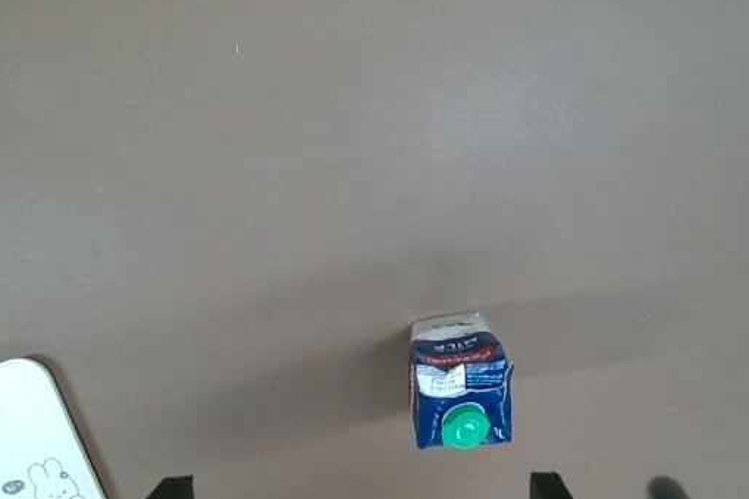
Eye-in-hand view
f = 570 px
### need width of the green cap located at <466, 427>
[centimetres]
3.4 cm

